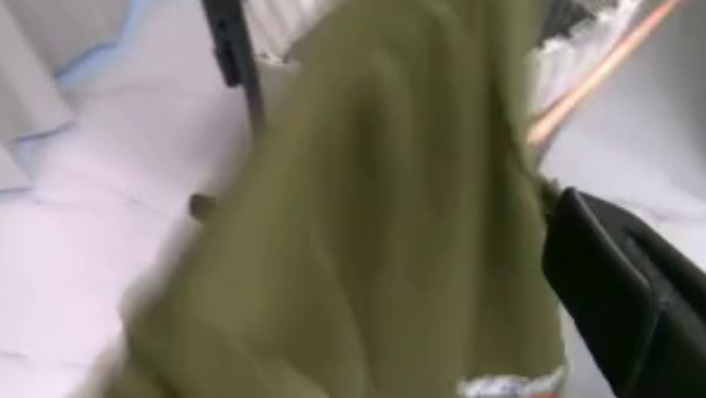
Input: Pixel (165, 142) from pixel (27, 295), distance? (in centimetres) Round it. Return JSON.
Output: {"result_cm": 41}
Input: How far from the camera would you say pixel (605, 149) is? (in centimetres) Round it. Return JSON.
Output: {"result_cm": 143}
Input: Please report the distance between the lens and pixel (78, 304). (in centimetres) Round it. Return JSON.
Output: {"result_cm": 131}
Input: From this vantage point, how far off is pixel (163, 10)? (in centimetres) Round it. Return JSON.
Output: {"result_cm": 169}
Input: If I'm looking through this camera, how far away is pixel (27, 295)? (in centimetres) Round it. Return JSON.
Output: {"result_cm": 133}
